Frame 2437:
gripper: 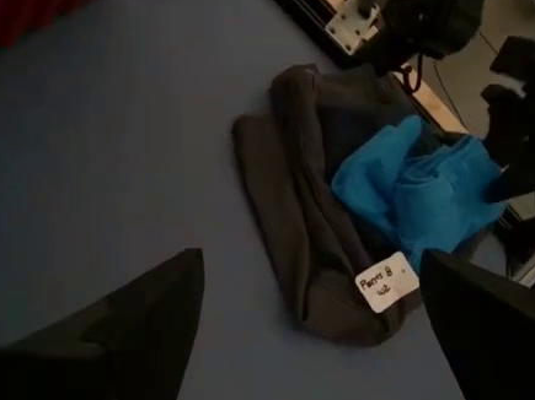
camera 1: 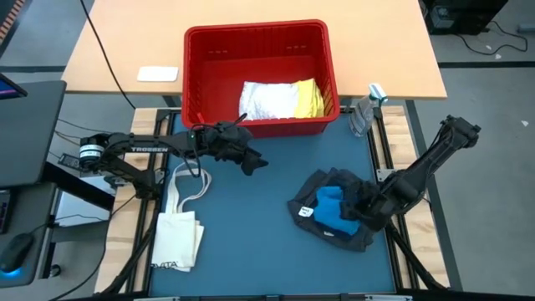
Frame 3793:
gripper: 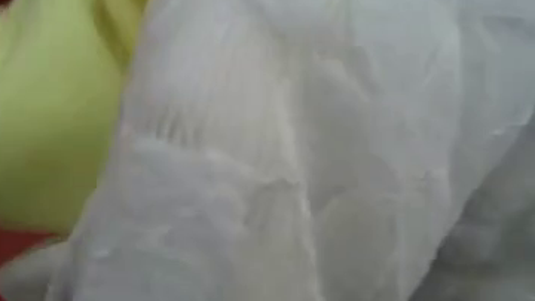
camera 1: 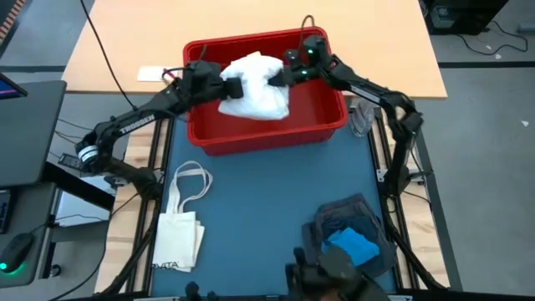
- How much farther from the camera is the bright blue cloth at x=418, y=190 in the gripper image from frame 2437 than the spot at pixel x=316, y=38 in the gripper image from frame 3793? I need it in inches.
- 10.6 inches
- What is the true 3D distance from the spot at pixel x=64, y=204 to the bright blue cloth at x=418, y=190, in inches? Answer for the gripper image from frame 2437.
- 10.8 inches
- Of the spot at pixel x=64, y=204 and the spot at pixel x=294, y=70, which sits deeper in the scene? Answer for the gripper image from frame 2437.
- The spot at pixel x=294, y=70
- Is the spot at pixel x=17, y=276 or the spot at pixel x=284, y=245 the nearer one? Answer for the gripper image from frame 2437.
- The spot at pixel x=17, y=276
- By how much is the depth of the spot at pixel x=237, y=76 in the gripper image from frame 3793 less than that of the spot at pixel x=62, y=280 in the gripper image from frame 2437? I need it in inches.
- 7.4 inches
